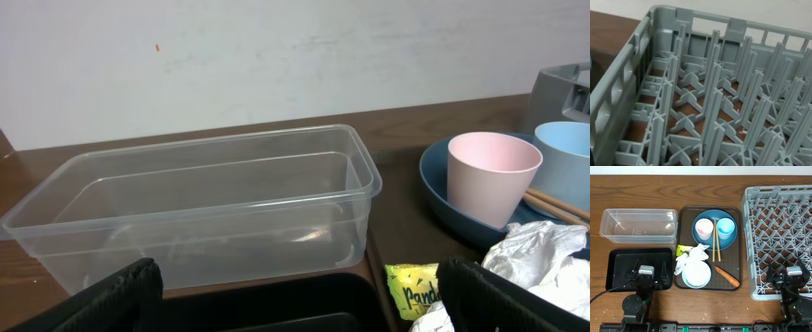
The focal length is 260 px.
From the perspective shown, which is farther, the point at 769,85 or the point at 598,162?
the point at 769,85

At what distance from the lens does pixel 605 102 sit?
0.243 metres

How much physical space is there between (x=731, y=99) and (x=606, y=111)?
19.8 centimetres

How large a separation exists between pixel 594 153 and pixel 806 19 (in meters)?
0.522

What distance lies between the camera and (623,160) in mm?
275

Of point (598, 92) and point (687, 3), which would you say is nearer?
point (598, 92)

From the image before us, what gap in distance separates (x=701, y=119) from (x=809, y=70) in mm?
241

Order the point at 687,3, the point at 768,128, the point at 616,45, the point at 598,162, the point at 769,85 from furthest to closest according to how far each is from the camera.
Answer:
the point at 687,3 → the point at 616,45 → the point at 769,85 → the point at 768,128 → the point at 598,162

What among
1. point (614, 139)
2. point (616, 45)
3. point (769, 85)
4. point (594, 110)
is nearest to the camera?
point (594, 110)

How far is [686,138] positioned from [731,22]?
0.748 ft

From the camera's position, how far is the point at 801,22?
572 millimetres

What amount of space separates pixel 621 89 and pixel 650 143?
7.9cm

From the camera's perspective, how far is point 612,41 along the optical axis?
1.629 feet

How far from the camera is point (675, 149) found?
0.291 m

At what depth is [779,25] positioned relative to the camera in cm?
57.9

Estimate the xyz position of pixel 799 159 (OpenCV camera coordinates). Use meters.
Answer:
(0.122, 0.095, 0.315)

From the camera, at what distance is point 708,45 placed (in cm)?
46.2

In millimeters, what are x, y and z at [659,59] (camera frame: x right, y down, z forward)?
(-72, -42, 449)

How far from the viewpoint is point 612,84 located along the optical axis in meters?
0.241

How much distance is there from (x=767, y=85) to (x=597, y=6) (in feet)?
1.412

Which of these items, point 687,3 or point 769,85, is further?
point 687,3

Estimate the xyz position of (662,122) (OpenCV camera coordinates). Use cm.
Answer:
(-3.3, 3.4, 22.3)

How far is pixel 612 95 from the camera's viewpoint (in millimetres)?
264
